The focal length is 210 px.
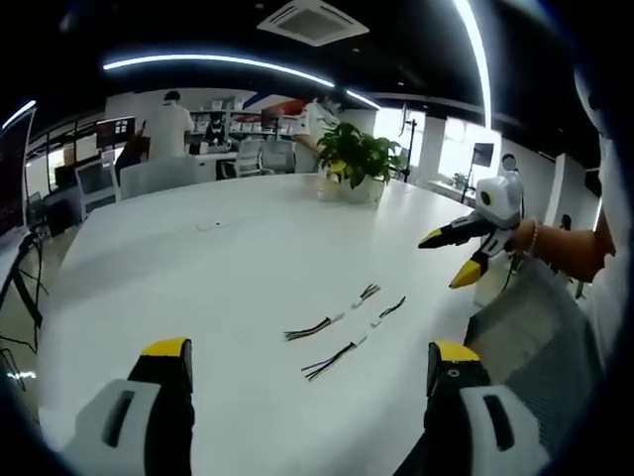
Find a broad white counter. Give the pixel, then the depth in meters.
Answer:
[198, 278], 0.323 meters

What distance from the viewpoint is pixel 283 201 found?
2.491ft

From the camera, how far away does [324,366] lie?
21.4 centimetres

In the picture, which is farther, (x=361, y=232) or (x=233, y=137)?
(x=233, y=137)

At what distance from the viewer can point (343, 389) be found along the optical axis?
188 millimetres

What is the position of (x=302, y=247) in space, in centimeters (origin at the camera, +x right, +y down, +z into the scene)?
(-2.7, 0.5, 46.3)

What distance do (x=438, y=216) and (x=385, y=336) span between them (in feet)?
2.729

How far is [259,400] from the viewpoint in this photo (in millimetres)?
165

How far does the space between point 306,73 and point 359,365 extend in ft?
16.852

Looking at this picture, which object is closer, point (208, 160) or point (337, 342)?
point (337, 342)

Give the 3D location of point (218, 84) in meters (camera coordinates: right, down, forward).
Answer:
(-2.349, -3.910, 3.601)

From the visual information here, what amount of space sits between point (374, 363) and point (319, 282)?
0.173m

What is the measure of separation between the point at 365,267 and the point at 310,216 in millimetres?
284

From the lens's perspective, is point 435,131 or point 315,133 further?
point 435,131

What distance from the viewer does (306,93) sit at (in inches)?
170.91

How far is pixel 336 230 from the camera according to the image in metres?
0.569

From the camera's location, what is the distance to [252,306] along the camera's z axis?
11.27 inches

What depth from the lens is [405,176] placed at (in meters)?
2.060
